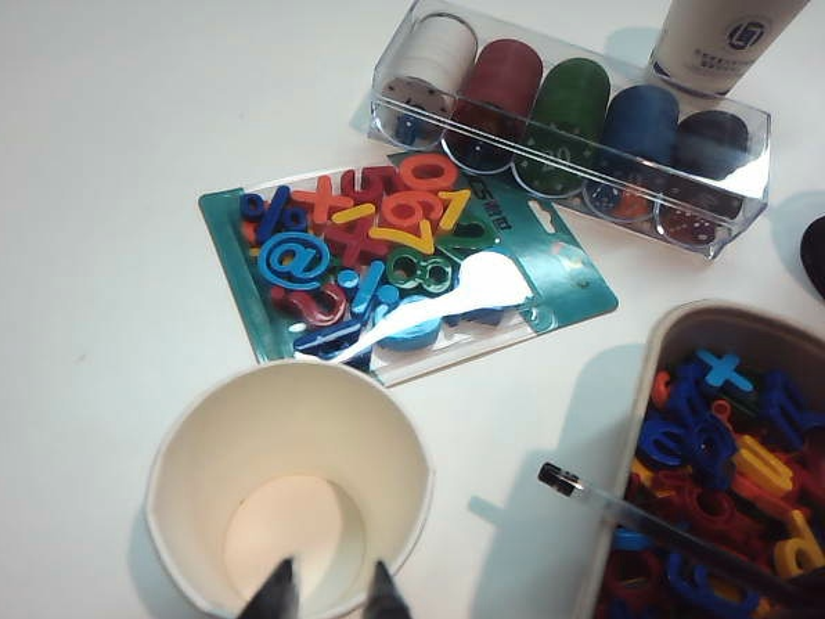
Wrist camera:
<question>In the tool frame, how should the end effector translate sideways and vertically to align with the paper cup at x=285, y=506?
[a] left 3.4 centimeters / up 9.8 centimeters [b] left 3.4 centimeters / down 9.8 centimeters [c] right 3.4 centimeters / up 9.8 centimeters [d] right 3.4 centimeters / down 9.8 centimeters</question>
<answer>b</answer>
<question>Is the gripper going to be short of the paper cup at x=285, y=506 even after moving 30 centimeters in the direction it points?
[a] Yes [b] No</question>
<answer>b</answer>
